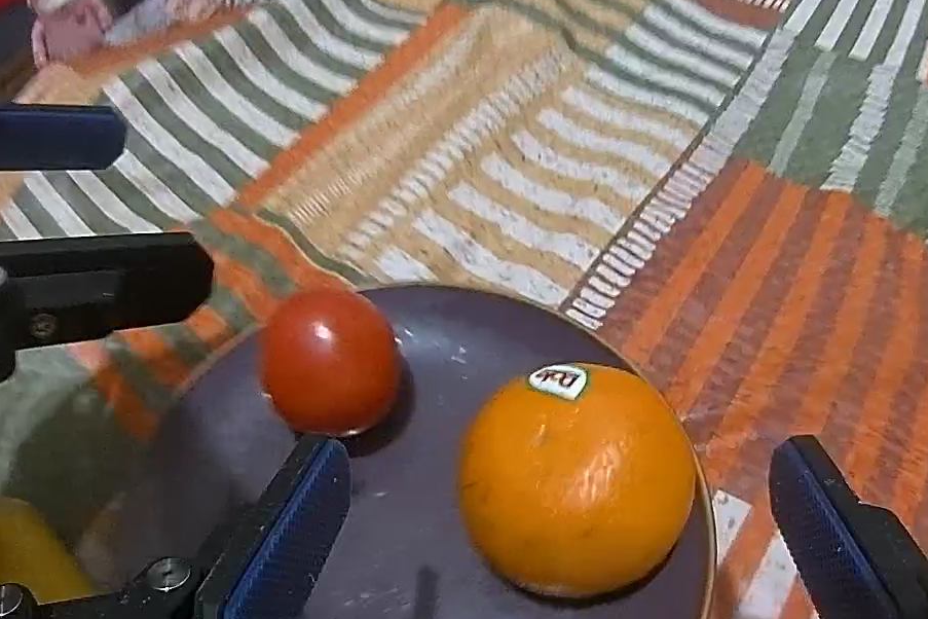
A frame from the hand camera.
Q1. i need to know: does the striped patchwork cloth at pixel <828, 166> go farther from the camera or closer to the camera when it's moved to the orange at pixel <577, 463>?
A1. Closer.

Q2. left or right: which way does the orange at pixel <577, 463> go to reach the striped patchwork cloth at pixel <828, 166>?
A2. Right.

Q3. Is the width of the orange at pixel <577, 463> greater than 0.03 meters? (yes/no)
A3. Yes.

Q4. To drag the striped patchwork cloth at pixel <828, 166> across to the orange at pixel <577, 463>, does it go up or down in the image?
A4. Down.

